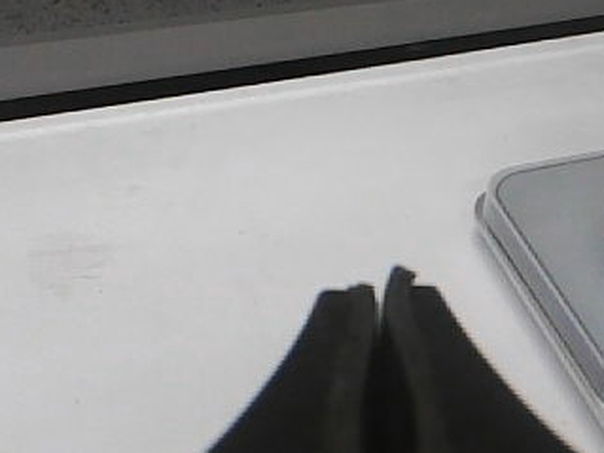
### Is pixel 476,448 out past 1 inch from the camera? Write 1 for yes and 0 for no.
1

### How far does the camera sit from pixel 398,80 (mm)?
roughly 602 millimeters

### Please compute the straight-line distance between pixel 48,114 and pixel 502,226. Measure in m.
roughly 0.299 meters

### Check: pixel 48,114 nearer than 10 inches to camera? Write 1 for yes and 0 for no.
0

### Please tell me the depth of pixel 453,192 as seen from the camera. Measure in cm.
roughly 51.4 centimeters

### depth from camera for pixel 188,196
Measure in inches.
roughly 20.3 inches

